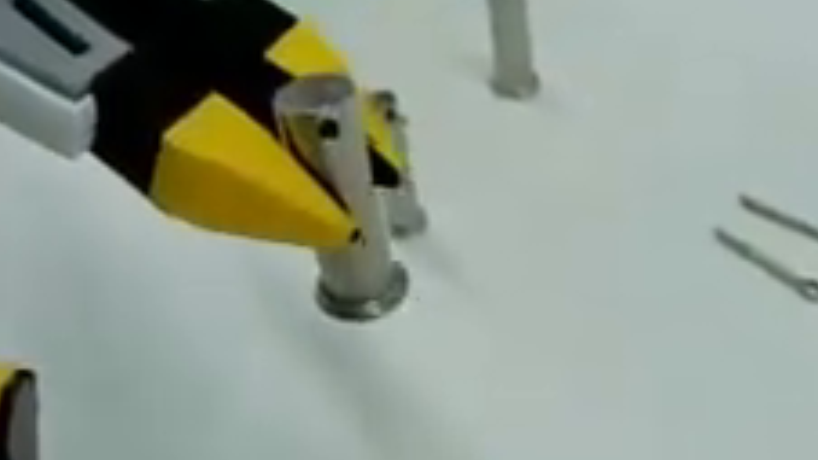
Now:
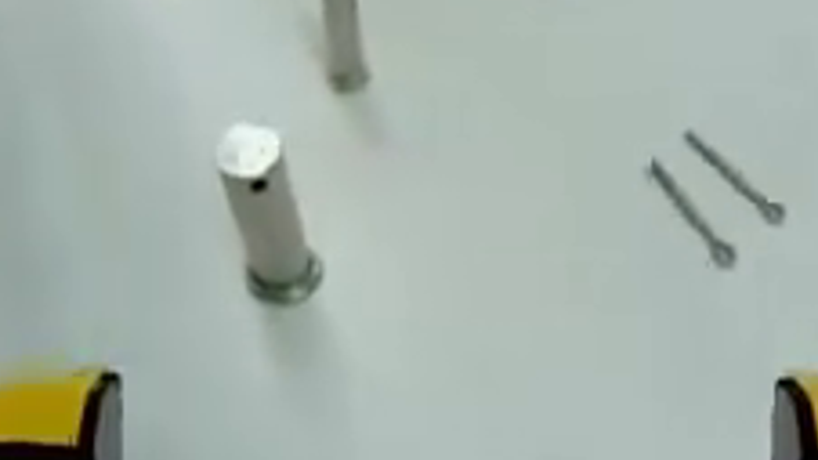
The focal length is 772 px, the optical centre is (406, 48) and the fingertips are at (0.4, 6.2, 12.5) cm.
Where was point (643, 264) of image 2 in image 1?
[732, 320]
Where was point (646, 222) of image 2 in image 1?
[725, 281]
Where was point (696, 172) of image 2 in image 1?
[759, 228]
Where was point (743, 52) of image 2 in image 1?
[763, 118]
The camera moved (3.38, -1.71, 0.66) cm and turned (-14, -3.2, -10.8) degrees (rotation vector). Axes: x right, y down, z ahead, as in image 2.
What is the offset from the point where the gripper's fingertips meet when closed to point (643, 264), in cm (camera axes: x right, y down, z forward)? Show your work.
Same point in image 1: (732, 320)
Lens distortion: too large to triangulate
Depth ≈ 24.3 cm
Right of the camera ≈ 7.9 cm
Down from the camera ≈ 7.2 cm
From the fingertips = (right, down, depth) - fingertips = (7.9, 7.2, 24.3) - (0.4, 6.2, 12.5) = (7.5, 1.0, 11.8) cm
Would the fingertips close on that exact spot? no
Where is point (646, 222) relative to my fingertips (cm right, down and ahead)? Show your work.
Same point in image 1: (725, 281)
Lens distortion: too large to triangulate
Depth ≈ 25.6 cm
Right of the camera ≈ 8.4 cm
Down from the camera ≈ 6.1 cm
From the fingertips = (right, down, depth) - fingertips = (8.4, 6.1, 25.6) - (0.4, 6.2, 12.5) = (8.0, -0.1, 13.1) cm
Would the fingertips close on that exact spot? no
